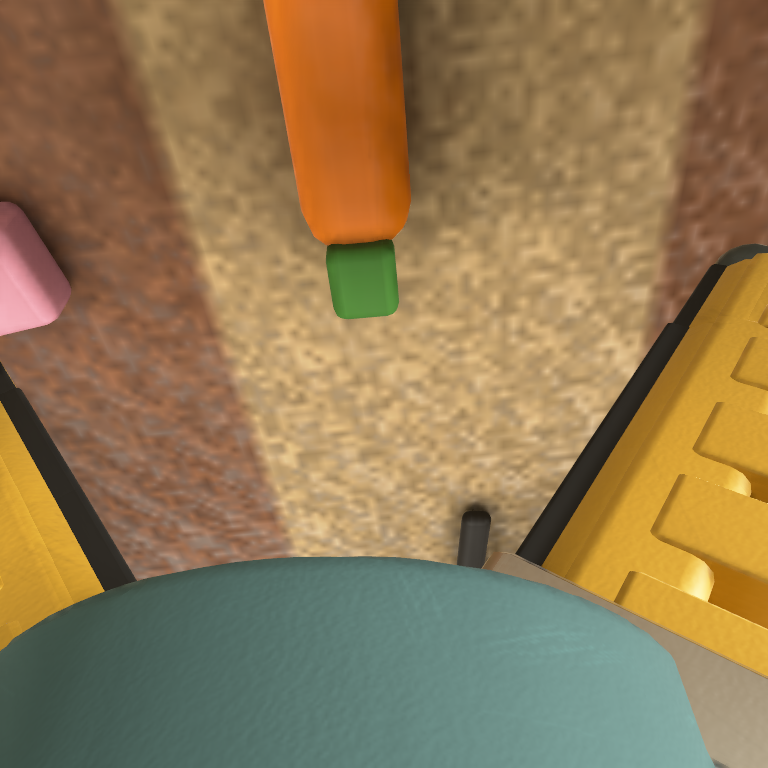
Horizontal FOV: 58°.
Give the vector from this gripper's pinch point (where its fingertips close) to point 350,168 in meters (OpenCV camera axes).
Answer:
(-0.001, -0.038, 0.017)

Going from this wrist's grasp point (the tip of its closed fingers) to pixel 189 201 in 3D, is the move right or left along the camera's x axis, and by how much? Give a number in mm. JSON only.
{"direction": "left", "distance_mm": 40}

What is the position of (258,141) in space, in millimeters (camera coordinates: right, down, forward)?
(-28, -54, 153)

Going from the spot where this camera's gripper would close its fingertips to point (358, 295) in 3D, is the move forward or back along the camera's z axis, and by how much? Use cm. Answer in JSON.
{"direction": "forward", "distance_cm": 3.3}

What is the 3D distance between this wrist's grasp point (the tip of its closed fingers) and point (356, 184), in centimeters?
4.1

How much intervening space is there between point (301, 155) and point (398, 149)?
0.02 metres

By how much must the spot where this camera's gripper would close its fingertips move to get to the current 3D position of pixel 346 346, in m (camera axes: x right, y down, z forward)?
(-0.005, -0.007, 0.072)

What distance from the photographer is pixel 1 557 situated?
0.07 metres

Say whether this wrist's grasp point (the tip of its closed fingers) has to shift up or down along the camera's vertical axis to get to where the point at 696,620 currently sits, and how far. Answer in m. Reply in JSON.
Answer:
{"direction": "down", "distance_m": 0.024}

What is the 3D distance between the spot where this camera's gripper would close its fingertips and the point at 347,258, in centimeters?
3.6

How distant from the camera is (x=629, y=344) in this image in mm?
192

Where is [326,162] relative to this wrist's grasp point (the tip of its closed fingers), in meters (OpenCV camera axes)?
(-0.006, -0.039, 0.016)

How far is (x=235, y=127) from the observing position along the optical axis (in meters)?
0.15

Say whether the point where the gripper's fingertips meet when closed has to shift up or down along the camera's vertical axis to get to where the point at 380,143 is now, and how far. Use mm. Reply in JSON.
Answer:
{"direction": "up", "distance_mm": 43}

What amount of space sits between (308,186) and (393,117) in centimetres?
2.2

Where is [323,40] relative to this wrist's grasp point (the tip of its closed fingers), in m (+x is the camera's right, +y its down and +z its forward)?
(-0.005, -0.056, 0.002)

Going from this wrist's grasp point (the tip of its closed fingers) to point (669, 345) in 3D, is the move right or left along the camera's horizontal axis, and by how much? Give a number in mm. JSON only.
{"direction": "right", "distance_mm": 43}

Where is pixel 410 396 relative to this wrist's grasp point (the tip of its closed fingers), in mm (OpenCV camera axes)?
(13, 7, 85)

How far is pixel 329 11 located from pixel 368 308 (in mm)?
59

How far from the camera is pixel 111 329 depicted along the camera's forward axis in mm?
185
